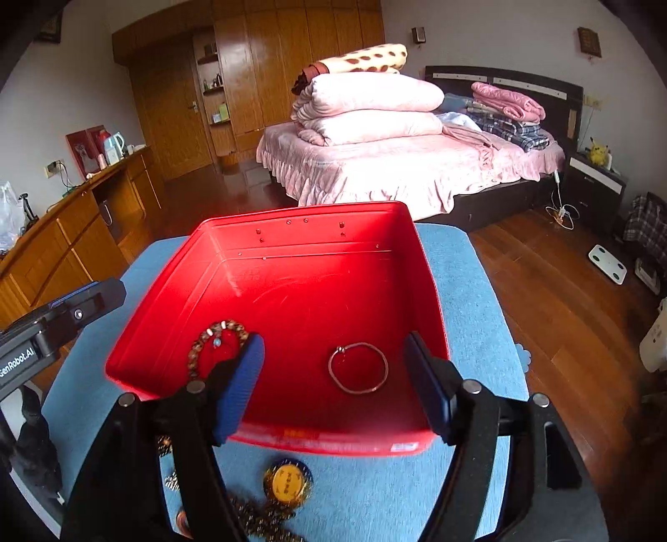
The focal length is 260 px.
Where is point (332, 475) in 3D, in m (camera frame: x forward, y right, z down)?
(0.134, -0.001, 0.137)

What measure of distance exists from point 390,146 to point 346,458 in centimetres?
103.9

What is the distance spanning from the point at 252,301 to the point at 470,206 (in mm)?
1125

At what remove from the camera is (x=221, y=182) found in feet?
8.35

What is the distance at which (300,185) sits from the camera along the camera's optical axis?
43.74 inches

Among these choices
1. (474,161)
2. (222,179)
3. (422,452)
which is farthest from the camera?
(222,179)

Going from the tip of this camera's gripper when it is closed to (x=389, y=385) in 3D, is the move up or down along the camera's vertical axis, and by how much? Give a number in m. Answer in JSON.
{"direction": "down", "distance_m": 0.050}

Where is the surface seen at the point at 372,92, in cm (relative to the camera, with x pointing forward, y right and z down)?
(85.1, 15.5, -73.9)

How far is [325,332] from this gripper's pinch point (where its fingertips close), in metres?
0.10

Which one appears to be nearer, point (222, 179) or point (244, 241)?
point (244, 241)

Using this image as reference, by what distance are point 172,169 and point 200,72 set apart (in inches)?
59.50

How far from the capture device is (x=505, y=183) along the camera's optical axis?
1.08m

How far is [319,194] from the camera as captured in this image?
92.9 cm

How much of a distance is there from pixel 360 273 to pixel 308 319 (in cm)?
8.2

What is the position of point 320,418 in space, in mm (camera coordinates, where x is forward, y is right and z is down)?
(168, -11, 107)

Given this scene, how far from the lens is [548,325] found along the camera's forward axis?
718 mm

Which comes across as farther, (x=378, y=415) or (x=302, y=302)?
(x=302, y=302)

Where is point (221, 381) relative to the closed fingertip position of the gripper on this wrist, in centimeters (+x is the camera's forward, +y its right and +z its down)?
(-5.4, -3.9, 0.0)

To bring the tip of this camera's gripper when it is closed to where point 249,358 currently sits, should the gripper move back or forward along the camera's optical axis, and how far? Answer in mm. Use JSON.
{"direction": "back", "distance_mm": 37}

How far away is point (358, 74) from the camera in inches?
32.18

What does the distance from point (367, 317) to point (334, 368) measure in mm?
62

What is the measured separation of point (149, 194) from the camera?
1649 mm

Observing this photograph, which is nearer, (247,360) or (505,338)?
(247,360)

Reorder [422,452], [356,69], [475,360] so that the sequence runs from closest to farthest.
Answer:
[422,452] < [475,360] < [356,69]

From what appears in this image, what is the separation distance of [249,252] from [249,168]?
2956 millimetres

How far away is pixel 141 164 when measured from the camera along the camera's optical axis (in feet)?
5.02

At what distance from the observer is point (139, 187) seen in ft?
4.77
